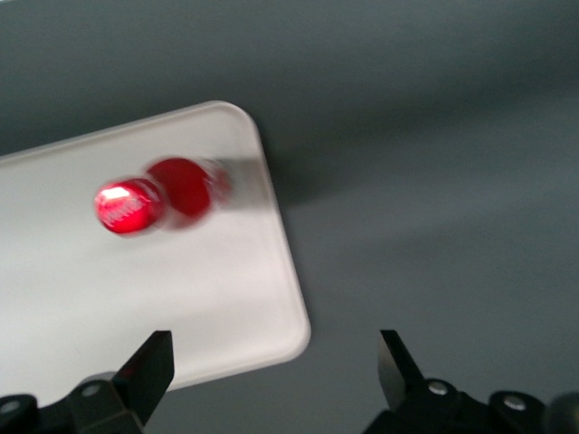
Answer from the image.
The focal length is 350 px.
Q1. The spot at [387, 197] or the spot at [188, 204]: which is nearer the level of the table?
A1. The spot at [387, 197]

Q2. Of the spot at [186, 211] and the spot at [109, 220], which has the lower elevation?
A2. The spot at [186, 211]

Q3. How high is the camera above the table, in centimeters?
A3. 34.9 cm

